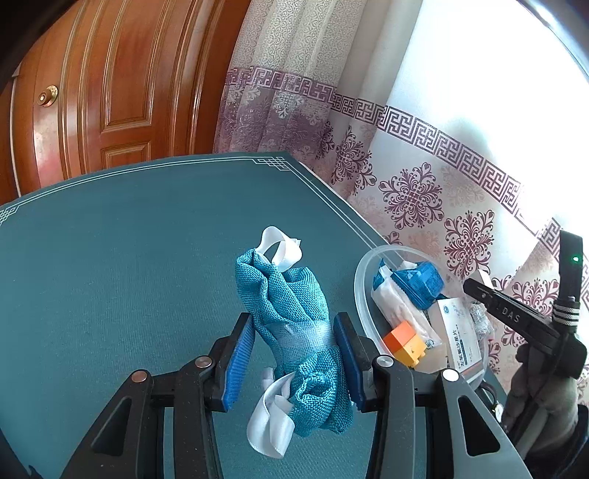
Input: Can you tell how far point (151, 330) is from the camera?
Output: It's 0.165 meters away.
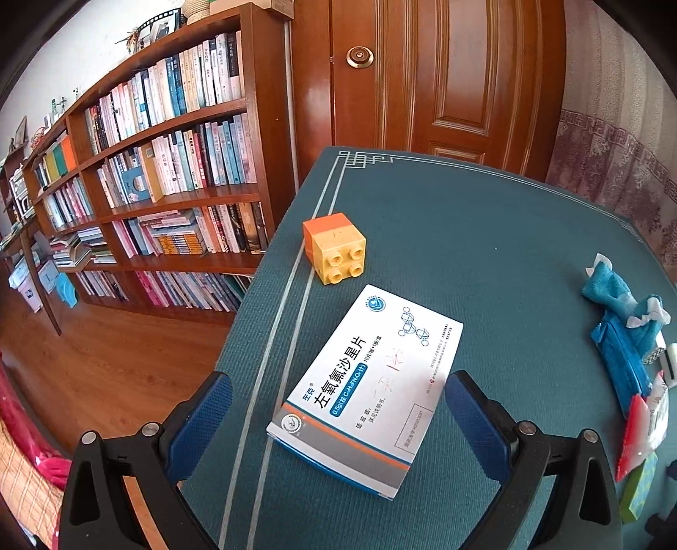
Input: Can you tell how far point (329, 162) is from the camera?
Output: It's 0.344 meters away.
